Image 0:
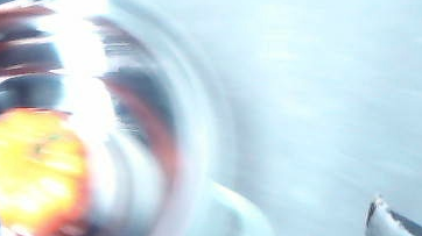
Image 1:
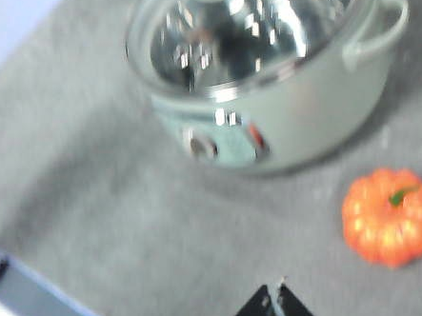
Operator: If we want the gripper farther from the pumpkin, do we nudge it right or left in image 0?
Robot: right
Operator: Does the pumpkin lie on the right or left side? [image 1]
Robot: right
